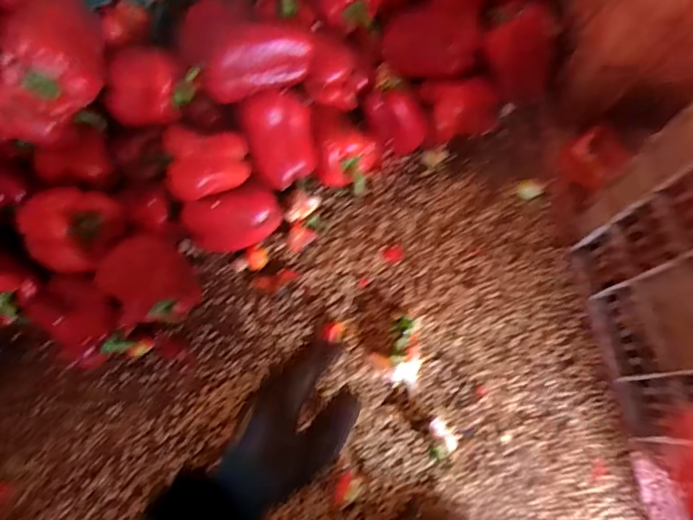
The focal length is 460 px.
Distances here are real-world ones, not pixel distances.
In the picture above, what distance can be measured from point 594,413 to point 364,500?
0.961 feet

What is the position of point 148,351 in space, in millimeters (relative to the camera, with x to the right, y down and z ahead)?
(-248, 115, 580)

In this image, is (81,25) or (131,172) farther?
(131,172)

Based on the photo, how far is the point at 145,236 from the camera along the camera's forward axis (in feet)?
1.81

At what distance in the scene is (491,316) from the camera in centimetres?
58.6

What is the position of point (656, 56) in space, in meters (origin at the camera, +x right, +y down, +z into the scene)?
(0.355, -0.233, 0.532)

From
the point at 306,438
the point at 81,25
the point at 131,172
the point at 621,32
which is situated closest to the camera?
the point at 306,438

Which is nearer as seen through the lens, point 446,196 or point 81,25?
point 81,25

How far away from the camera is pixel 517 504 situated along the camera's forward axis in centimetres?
52.7

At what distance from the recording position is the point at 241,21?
592mm

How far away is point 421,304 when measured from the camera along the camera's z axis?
1.938 ft

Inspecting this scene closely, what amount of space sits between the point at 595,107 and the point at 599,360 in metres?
0.31

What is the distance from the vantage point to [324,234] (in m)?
0.61

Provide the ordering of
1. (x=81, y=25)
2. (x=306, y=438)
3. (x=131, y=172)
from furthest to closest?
(x=131, y=172), (x=81, y=25), (x=306, y=438)

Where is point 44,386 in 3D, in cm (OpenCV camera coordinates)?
(-37.7, 15.8, 57.9)

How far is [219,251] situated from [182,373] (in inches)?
6.26

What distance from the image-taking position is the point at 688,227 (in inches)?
16.01

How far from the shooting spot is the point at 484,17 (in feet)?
2.04

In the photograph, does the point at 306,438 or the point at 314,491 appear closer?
the point at 306,438

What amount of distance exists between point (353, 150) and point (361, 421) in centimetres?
33.0

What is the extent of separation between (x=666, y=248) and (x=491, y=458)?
11.64 inches

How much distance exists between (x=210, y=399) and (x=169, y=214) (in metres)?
0.23

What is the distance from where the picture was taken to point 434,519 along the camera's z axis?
52.5 cm
